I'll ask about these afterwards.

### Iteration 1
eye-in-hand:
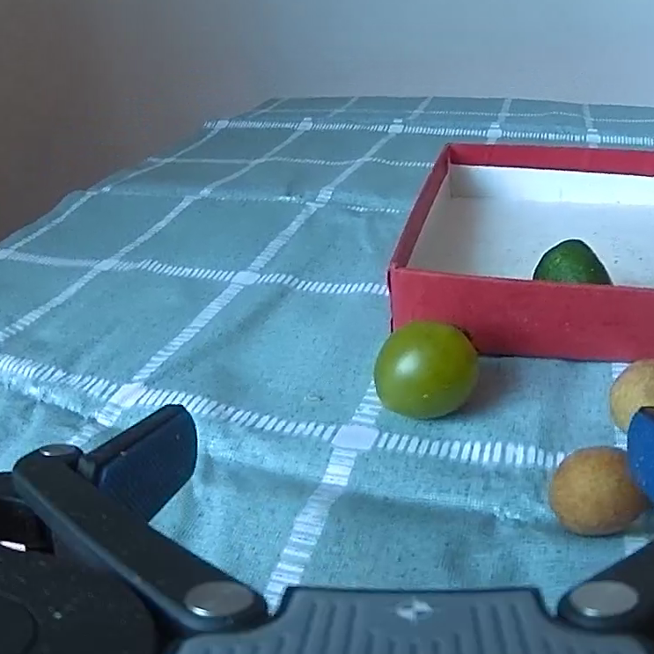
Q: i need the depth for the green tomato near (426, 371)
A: 20.7 centimeters

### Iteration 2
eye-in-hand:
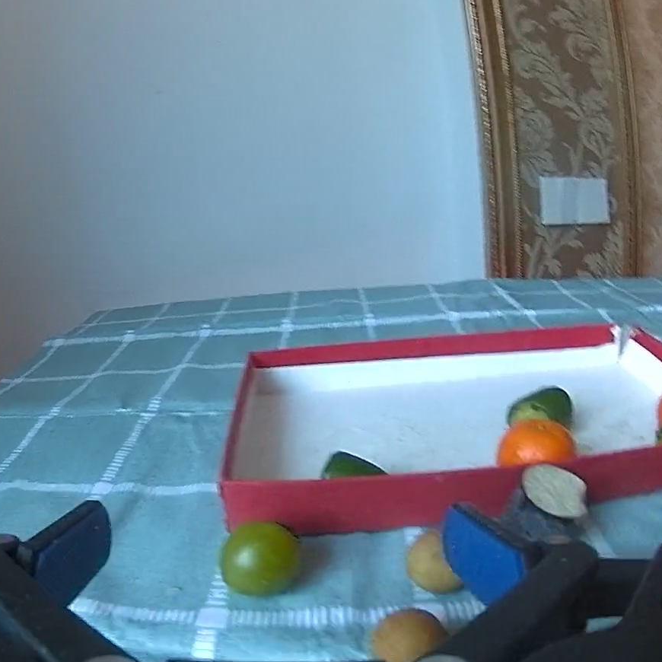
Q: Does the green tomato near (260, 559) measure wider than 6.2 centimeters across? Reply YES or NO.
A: NO
